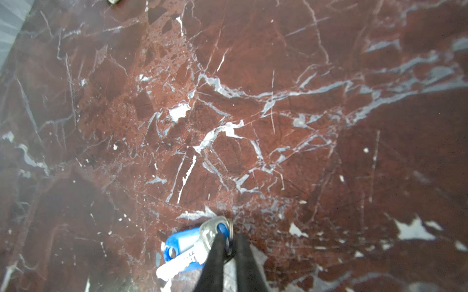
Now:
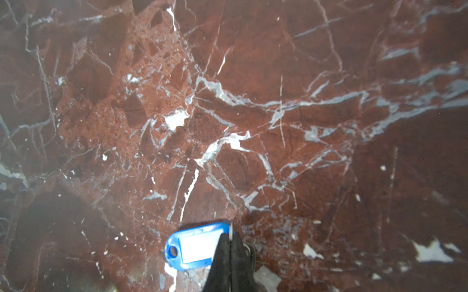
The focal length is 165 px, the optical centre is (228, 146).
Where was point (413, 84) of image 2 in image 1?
[394, 72]
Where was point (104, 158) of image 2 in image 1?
[115, 148]
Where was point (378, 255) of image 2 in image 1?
[361, 234]
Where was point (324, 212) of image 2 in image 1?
[310, 193]
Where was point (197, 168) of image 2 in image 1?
[194, 155]
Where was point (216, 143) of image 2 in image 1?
[212, 131]
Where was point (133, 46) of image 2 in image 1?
[146, 50]
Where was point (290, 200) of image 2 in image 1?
[278, 182]
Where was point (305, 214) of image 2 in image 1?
[291, 194]
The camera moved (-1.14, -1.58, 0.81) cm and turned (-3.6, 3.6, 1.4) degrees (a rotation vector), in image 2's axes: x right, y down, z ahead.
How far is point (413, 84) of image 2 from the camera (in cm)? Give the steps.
Match in image 1: (394, 72)
Lens distortion: small
Corrected for the turn = (394, 72) rotated by (3.6, -3.6, -1.4) degrees = (377, 60)
Parallax in x = 377 - 413 = -36 px
Pixels from centre = 377 - 228 = 149 px
Depth = (focal length × move right - pixels from centre × move ahead) / parallax = (165 × (-1.14) - 149 × 0.81) / (-36) = (-188.1 - 120.69) / (-36) = -308.79 / (-36) = 8.6 cm
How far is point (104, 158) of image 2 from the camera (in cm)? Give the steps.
Match in image 1: (115, 148)
Lens distortion: small
Corrected for the turn = (115, 148) rotated by (3.6, -3.6, -1.4) degrees = (99, 140)
Parallax in y = 140 - 158 = -18 px
Pixels from centre = 140 - 146 = -6 px
Depth = (focal length × move down - pixels from centre × move ahead) / parallax = (165 × (-1.58) - (-6) × 0.81) / (-18) = (-260.7 - (-4.86)) / (-18) = -255.84 / (-18) = 14.2 cm
